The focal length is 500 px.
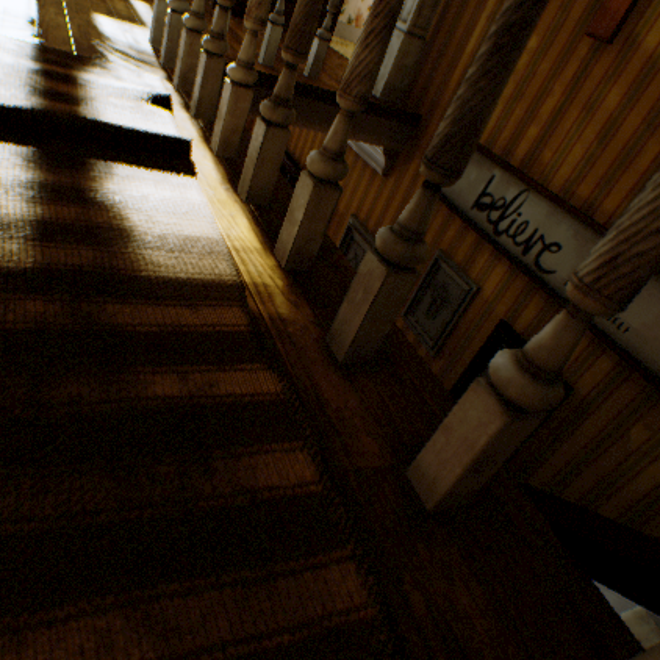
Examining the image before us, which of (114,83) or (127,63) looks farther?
(127,63)

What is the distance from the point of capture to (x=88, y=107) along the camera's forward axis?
60.9 inches

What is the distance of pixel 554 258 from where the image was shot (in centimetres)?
276

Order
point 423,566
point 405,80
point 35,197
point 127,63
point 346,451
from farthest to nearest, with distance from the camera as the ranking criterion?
point 405,80 → point 127,63 → point 35,197 → point 346,451 → point 423,566

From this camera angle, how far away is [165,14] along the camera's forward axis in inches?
97.8

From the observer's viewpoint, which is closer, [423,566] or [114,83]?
[423,566]

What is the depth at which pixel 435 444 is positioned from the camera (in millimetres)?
802

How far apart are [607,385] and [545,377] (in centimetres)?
217

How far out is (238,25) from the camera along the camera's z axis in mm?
4134

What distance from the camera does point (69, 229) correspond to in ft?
3.29

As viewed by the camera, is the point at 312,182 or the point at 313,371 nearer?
the point at 313,371

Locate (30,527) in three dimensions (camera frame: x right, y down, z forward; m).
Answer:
(-0.33, 0.22, 0.53)

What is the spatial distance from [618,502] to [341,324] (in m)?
2.17

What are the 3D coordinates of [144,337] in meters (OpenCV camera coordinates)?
(-0.32, 0.01, 0.84)

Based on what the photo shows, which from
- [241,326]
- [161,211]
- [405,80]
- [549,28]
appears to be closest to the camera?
[241,326]

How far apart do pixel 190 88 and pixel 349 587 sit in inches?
84.0

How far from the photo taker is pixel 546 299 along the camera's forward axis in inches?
112

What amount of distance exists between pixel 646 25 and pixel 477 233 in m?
1.22

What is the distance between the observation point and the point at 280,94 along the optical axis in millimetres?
1318

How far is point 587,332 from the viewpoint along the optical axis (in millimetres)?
2646

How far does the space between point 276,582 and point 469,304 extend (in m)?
2.88

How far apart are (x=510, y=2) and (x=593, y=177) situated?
221cm

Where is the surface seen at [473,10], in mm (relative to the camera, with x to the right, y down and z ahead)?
(898, -2045, 3275)
